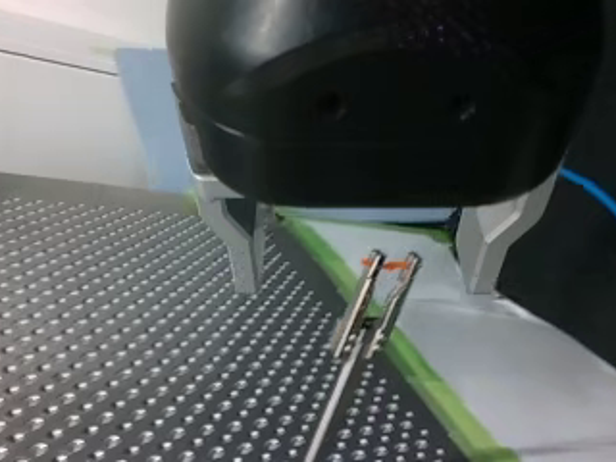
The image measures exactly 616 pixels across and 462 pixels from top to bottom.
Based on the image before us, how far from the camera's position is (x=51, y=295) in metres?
0.46

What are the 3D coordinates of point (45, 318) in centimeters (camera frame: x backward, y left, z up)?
(-43.4, 19.3, -6.4)

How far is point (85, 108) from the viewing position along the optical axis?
1.08 metres

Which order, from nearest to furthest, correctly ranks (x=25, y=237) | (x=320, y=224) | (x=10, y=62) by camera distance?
1. (x=25, y=237)
2. (x=320, y=224)
3. (x=10, y=62)

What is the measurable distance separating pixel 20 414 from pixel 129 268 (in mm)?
203

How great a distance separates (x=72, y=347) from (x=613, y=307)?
64.7 centimetres

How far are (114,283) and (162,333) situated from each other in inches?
3.00

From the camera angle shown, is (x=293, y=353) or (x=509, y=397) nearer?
(x=293, y=353)

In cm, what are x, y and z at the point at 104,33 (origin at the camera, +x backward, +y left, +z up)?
(-118.2, 40.1, 38.9)

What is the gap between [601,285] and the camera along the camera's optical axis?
2.487 feet

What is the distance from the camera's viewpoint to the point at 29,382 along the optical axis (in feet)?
1.24

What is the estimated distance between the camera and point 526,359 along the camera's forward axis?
0.65 meters

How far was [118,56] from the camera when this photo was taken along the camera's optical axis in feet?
3.50

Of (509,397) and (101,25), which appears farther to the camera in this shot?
(101,25)

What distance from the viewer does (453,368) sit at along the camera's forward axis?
561 mm

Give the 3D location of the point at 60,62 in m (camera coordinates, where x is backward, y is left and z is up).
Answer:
(-1.032, 0.426, 0.290)

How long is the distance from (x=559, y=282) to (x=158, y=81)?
73.4 centimetres

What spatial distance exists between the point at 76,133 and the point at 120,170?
0.349 ft

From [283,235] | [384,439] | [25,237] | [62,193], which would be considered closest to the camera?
[384,439]

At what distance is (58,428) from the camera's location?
1.133 ft

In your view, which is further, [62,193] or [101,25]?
[101,25]

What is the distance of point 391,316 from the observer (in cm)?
31.1

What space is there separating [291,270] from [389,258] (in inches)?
7.49
